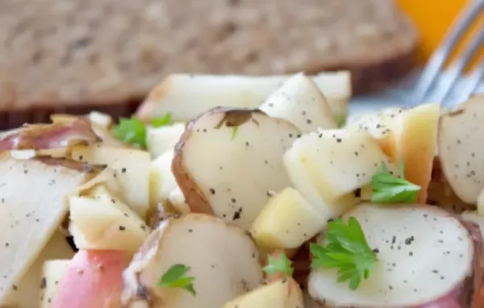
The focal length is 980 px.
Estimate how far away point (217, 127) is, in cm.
21.9
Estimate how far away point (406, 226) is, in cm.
20.6
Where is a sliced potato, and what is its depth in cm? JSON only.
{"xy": [231, 93], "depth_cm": 26.5}
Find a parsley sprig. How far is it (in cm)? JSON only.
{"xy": [344, 251], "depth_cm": 19.9}
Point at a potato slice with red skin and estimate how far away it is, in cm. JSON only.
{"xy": [233, 163], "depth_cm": 21.7}
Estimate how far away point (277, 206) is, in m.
0.207
